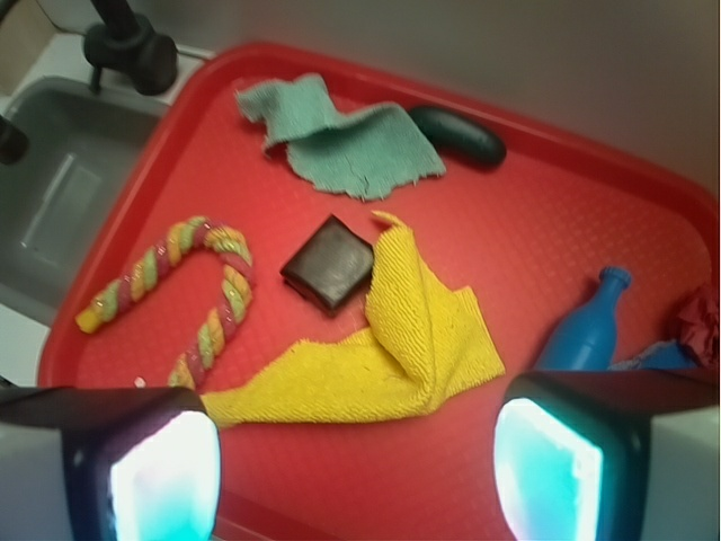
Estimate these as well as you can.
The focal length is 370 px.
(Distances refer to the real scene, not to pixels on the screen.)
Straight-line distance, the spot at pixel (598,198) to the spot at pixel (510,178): 65 mm.
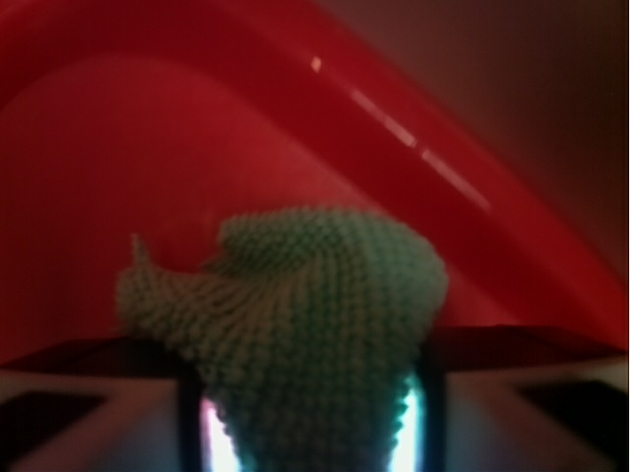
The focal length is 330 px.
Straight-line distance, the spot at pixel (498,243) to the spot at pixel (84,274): 104 mm.
